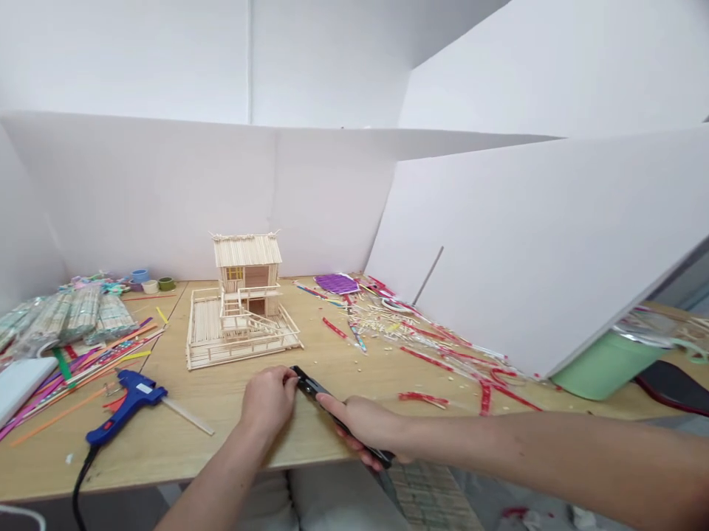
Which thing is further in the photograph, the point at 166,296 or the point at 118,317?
the point at 166,296

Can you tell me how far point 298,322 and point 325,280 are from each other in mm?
304

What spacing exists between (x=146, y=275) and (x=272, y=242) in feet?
1.50

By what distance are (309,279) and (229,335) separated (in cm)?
44.5

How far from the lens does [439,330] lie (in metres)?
0.67

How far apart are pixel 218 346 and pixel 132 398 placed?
163 mm

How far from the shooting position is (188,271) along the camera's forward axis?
0.66 metres

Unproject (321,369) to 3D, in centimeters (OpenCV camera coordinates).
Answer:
(-6.3, 26.5, 45.1)

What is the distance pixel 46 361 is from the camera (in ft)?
0.84

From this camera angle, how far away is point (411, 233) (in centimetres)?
90.6

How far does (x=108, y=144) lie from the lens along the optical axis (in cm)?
44.3

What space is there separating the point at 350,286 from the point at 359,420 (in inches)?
22.04

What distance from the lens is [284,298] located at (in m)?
0.69

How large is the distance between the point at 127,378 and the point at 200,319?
0.704 feet

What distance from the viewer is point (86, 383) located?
26.8cm

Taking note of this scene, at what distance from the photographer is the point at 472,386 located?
0.52m

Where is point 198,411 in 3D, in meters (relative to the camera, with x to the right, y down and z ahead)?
(-0.231, 0.303, 0.300)

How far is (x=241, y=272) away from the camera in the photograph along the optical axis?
0.49m

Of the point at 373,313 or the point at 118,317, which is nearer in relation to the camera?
the point at 118,317

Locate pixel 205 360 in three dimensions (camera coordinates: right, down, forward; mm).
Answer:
(-281, 249, 385)
